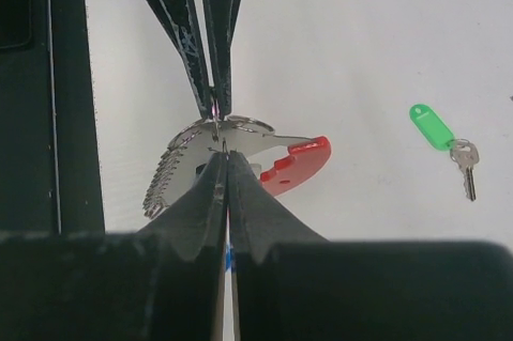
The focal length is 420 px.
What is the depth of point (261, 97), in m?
0.377
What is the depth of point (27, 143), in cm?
34.0
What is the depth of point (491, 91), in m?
0.395
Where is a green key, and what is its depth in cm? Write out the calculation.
Pixel: (438, 135)
Edges: (413, 106), (450, 148)
Span in the image = √((450 − 413)² + (148 − 106)²) = 56 px
Physical span ≈ 4.9 cm
Depth = focal length × physical span ÷ span in the image = 420 × 4.9 ÷ 56 = 36.8 cm
